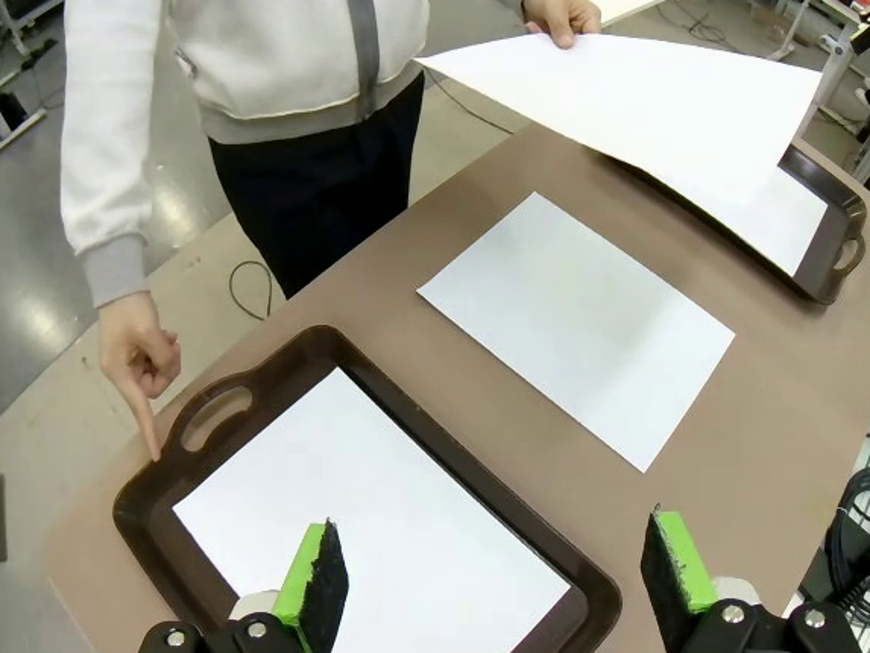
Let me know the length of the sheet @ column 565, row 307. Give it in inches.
11.4 inches

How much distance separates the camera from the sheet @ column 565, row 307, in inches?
22.8 inches

